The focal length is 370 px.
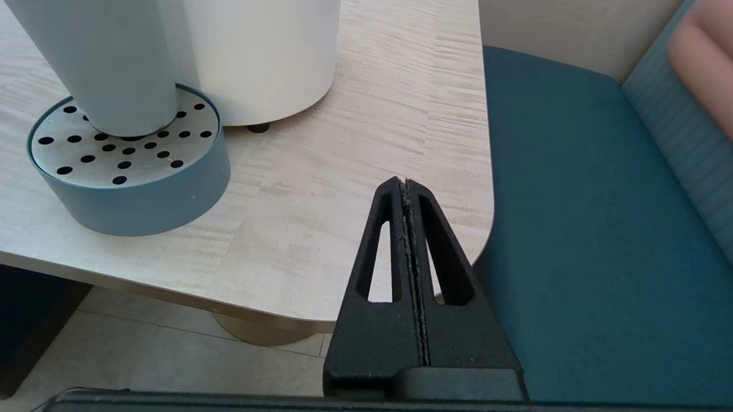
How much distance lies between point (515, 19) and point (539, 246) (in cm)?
86.7

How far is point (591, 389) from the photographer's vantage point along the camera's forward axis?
538mm

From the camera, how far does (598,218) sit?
2.505 feet

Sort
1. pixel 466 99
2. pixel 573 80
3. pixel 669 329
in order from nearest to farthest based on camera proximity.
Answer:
pixel 466 99
pixel 669 329
pixel 573 80

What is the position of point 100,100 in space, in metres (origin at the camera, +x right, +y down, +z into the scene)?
(-0.168, -0.067, 0.232)

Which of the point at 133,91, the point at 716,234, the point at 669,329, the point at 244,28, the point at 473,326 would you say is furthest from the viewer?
the point at 716,234

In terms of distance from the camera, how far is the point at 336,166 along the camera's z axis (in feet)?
1.111

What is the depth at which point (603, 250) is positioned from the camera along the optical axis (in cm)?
71.0

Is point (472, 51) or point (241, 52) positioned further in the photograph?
point (472, 51)

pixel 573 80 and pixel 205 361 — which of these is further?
pixel 573 80

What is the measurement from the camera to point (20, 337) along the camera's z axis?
818 millimetres

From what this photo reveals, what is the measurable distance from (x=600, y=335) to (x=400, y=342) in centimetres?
66.4

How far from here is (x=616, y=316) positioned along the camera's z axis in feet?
2.044

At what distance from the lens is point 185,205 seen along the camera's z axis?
264 mm

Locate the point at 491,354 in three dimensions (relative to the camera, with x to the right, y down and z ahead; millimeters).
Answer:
(23, 27, 68)

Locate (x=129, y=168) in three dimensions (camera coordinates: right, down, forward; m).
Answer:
(-0.156, -0.026, 0.241)

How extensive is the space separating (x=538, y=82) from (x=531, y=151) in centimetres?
33.9

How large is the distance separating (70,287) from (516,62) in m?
1.401

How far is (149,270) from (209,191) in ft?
0.223

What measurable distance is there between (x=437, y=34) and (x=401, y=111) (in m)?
0.208

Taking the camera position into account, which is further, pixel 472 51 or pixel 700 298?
pixel 700 298

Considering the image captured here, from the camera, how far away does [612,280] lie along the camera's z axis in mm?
669

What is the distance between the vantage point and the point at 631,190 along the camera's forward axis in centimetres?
83.2
